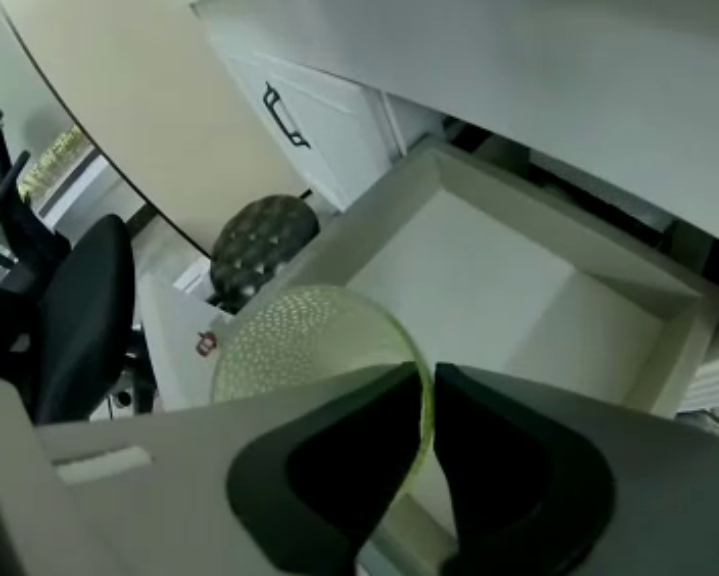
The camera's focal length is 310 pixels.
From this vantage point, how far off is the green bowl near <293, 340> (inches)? It's roughly 6 inches from the lens.
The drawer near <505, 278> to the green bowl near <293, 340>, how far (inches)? I get 7 inches.
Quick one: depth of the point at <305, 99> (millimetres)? Somewhere near 338 millimetres.
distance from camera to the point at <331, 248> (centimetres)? 25 centimetres.
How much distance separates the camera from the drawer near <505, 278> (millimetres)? Estimated at 226 millimetres.
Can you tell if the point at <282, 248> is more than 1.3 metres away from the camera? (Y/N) N
